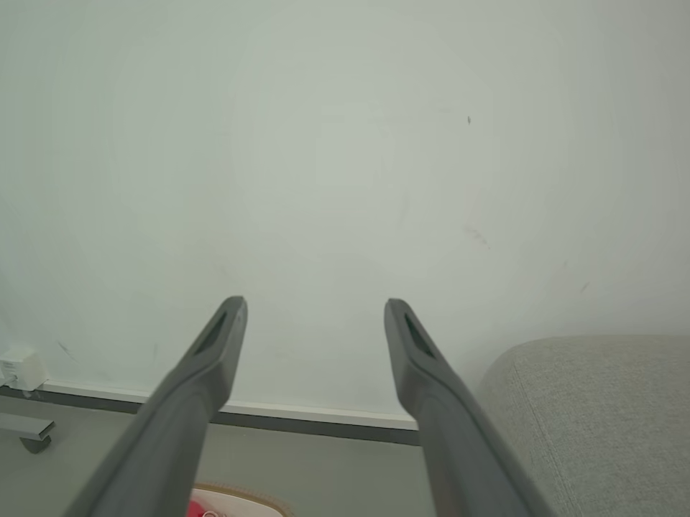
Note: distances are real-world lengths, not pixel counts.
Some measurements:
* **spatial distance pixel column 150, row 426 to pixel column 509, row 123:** 545 millimetres
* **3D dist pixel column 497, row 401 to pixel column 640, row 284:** 318 millimetres
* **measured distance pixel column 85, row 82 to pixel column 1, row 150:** 259 millimetres
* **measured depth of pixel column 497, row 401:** 403 millimetres
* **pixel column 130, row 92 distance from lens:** 555 millimetres
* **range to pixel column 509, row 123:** 494 millimetres
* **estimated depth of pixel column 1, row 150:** 628 millimetres
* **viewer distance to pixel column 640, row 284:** 535 millimetres
